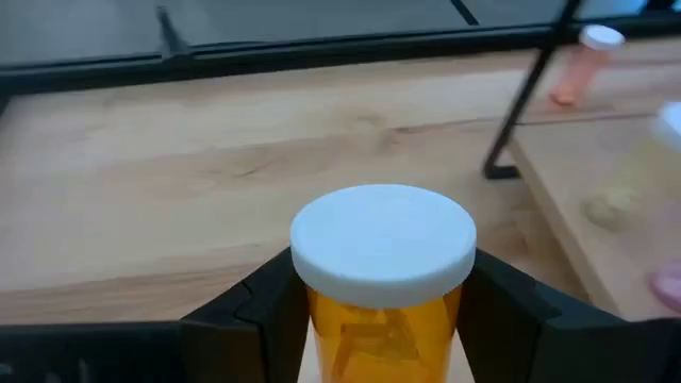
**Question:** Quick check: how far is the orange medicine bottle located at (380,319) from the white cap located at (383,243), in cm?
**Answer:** roughly 1.7 cm

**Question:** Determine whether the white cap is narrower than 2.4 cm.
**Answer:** no

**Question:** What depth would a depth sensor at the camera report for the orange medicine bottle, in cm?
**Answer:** That's 7.5 cm.

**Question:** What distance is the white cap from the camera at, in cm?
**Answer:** Somewhere near 7.9 cm.

